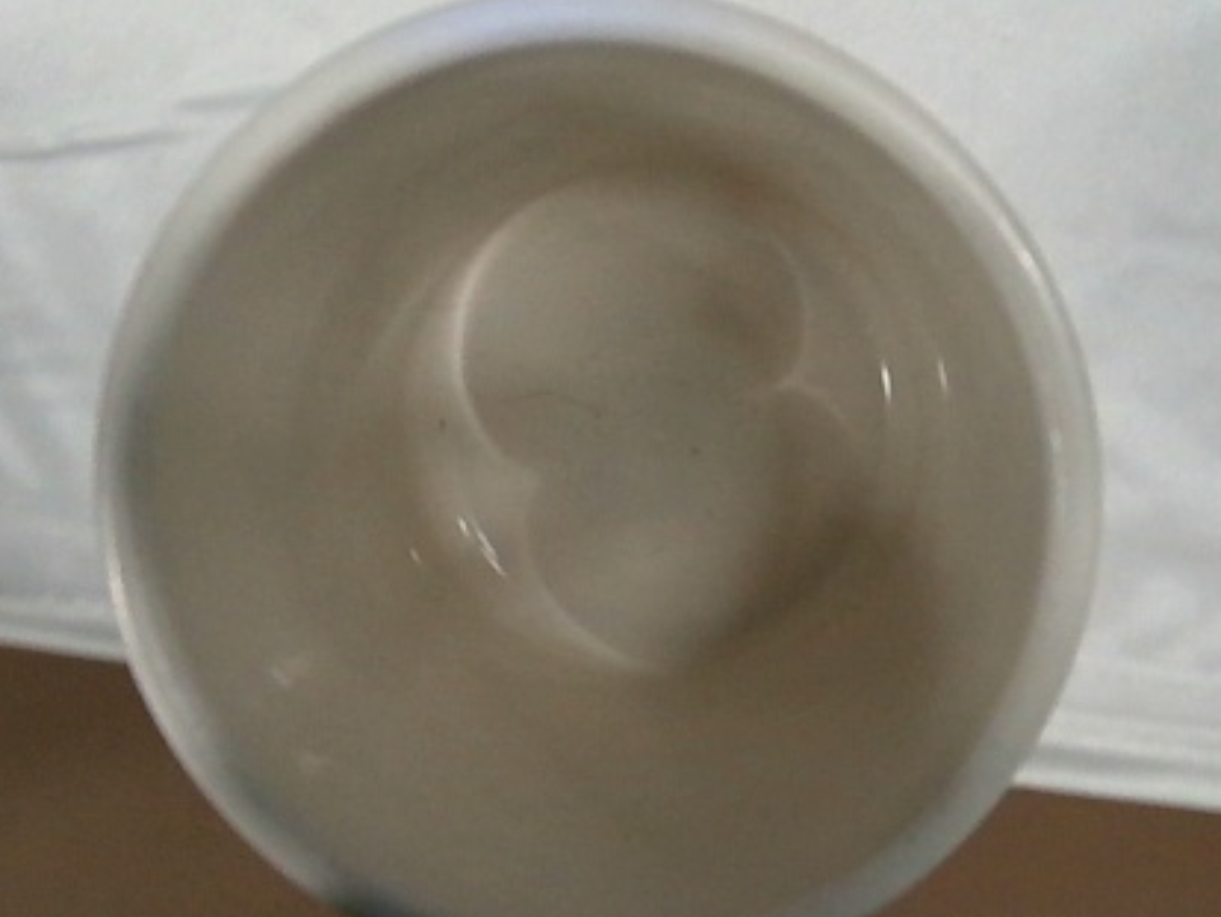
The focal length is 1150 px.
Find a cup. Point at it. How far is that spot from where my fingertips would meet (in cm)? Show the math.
Where the fingertips would meet: pixel (643, 885), depth ≈ 16.4 cm
Cup: pixel (603, 437), depth ≈ 17.1 cm
Forward = object depth − fingertip depth = 17.1 − 16.4 = 0.7 cm
Right of the fingertips ≈ -0.6 cm
Down from the fingertips ≈ -6.5 cm
Total distance = √(forward² + right² + down²) = √(0.7² + (-0.6)² + (-6.5)²) = 6.6 cm
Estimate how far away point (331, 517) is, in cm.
14.9
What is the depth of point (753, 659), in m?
0.168
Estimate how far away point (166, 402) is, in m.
0.116
